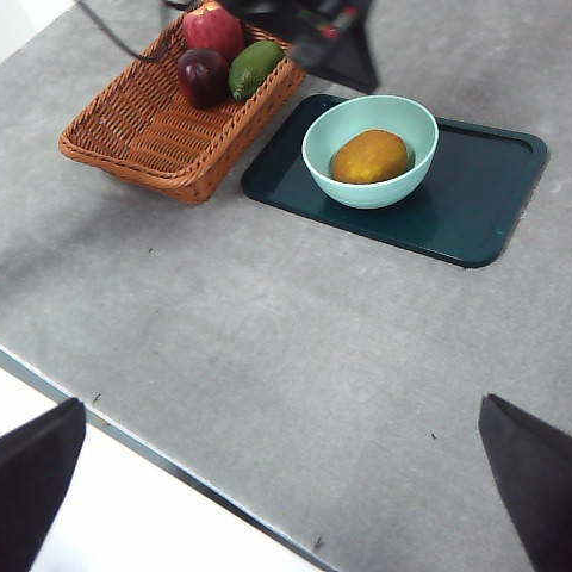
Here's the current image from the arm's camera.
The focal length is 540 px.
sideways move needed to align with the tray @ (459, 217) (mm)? Right by 158 millimetres.
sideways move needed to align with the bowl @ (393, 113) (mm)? Right by 105 millimetres.
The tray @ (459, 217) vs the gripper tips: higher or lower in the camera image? Higher.
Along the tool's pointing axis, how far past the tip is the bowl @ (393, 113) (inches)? About 16.8 inches.
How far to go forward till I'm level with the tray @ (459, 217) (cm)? About 36.6 centimetres.
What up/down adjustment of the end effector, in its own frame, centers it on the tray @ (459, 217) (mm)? Down by 46 millimetres.
